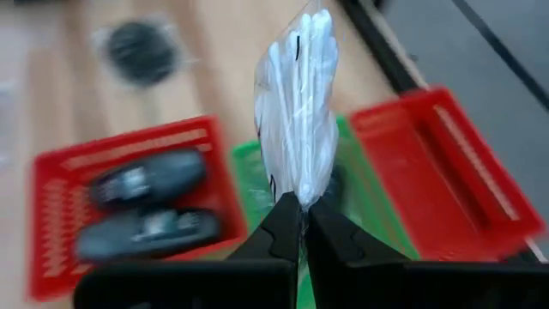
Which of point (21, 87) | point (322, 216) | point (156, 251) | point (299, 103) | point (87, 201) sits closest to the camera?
point (322, 216)

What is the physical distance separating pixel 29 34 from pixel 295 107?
407 millimetres

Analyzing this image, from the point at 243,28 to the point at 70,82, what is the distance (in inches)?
8.47

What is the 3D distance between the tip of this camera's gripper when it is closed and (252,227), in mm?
112

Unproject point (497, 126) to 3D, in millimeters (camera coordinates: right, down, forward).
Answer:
(1089, -143, 1354)

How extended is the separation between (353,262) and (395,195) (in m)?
0.25

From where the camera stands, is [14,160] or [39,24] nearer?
[14,160]

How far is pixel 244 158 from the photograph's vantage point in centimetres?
24.0

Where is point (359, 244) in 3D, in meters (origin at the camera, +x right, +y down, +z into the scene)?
(0.020, 0.021, 0.065)

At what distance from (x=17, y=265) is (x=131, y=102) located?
0.18 m

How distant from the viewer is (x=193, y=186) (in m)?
0.25

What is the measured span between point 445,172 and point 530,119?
1559mm

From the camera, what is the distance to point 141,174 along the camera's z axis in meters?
0.24

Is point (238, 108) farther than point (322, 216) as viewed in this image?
Yes

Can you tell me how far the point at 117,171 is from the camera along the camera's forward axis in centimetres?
24.5

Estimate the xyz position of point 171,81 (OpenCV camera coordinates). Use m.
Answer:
(-0.122, -0.088, 0.326)

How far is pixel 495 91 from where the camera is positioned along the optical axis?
1439 mm

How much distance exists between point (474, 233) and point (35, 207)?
1.256 feet

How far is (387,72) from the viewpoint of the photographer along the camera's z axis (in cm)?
33.7

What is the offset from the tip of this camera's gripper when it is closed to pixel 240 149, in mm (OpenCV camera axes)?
(-40, -24, 126)

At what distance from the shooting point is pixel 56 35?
34.1cm

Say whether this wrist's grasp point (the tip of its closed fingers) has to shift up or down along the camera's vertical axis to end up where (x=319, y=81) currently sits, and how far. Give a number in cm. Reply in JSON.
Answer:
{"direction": "up", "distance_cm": 4.9}

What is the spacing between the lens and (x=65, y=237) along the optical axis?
22.7cm

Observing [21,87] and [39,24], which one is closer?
[21,87]

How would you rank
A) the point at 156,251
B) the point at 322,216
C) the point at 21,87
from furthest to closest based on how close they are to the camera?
the point at 21,87, the point at 156,251, the point at 322,216

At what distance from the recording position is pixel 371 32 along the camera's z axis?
1.158 feet

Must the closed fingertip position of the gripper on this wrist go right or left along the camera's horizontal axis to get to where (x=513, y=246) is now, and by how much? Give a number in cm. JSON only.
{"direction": "right", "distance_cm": 17.7}
